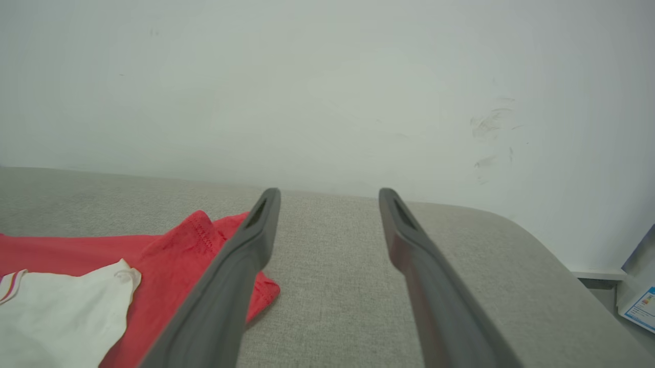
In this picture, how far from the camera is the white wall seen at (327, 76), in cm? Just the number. 52.4
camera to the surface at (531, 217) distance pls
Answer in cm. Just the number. 62.9
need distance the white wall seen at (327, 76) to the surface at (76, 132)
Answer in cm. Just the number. 68.1
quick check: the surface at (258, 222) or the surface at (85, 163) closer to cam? surface at (258, 222)
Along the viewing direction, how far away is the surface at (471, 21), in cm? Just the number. 45.9
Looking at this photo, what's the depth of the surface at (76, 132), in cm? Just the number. 63.5
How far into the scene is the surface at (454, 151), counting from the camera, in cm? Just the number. 57.1
